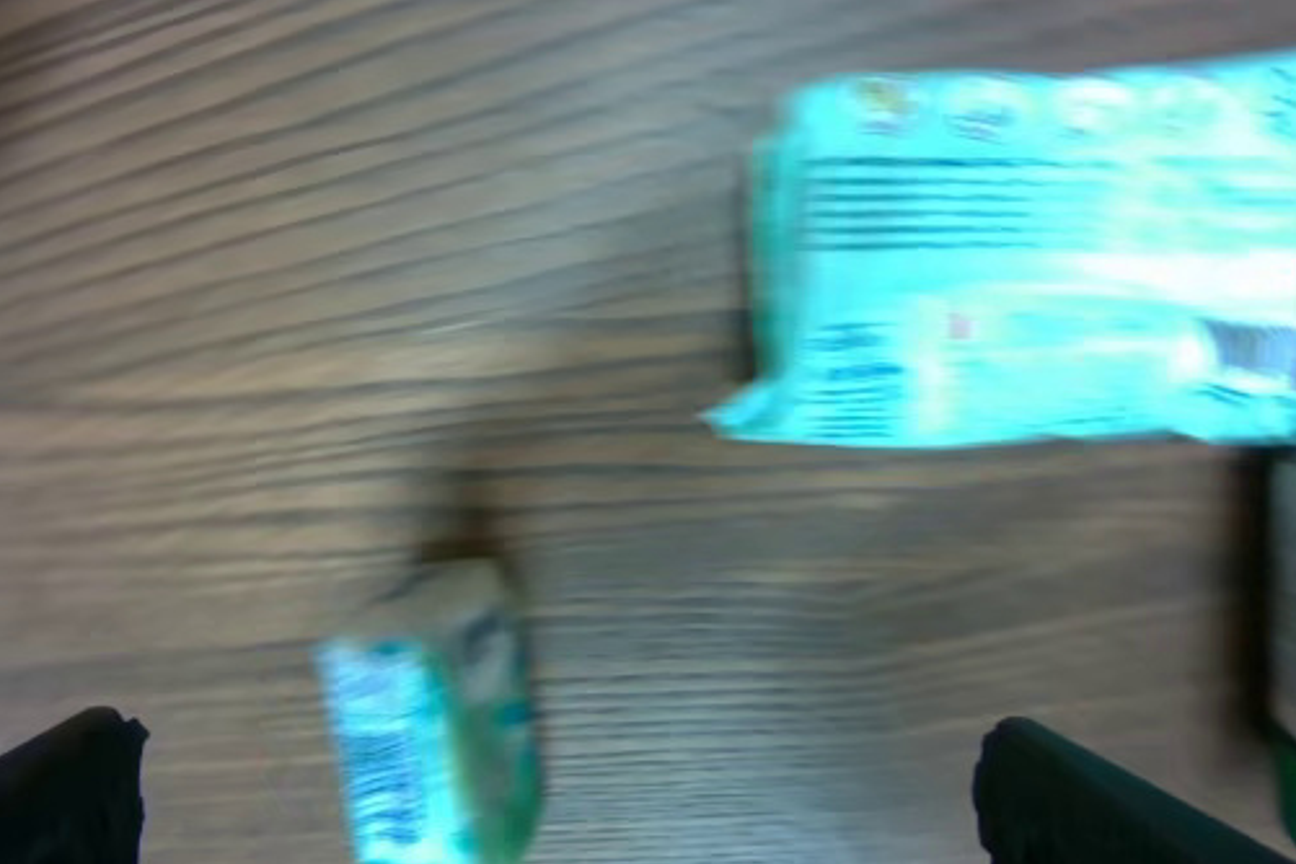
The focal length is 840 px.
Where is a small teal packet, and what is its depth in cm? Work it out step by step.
Position in the image: (1043, 244)
Opposite edges: (1051, 75), (1056, 435)
Size in the image = sqrt((1056 - 1051)^2 + (435 - 75)^2) = 360 px
Real size: about 7.0 cm
Distance from the camera = focal length * real size / size in the image = 840 * 7.0 / 360 = 16.3 cm
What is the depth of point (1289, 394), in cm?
16.8
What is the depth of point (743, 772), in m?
0.213
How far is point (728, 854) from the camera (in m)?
0.218
